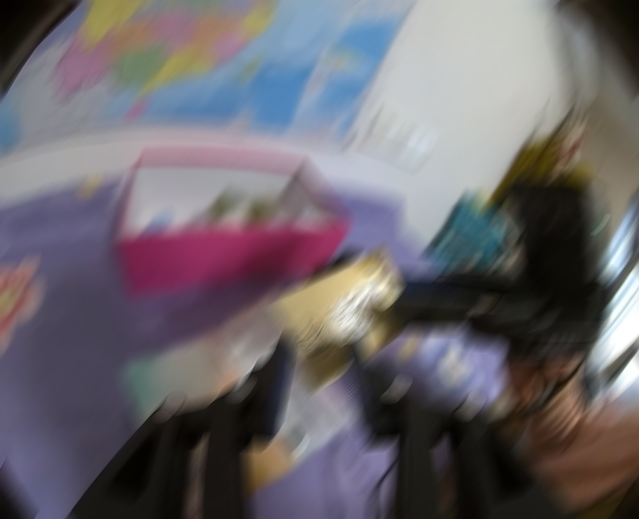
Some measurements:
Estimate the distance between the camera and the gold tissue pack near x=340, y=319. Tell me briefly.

0.126 metres.

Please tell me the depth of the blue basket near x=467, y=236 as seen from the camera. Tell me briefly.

Around 0.849 metres.

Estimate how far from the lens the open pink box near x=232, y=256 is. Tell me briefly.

About 0.269 metres from the camera.

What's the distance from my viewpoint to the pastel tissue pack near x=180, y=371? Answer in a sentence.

I'd say 0.154 metres.

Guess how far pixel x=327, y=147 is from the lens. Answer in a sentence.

That's 0.458 metres.

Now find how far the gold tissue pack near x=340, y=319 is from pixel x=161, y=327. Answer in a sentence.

I'd say 0.209 metres.

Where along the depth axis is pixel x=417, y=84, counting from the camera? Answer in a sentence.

The camera is 0.400 metres from pixel x=417, y=84.

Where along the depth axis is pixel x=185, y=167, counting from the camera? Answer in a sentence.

The depth is 0.304 metres.

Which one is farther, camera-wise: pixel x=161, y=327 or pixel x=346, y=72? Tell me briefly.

Probably pixel x=346, y=72.

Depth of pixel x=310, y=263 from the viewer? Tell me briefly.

About 0.359 metres.

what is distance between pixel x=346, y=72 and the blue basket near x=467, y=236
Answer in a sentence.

It's about 0.775 metres.

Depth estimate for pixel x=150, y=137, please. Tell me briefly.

Close to 0.273 metres.

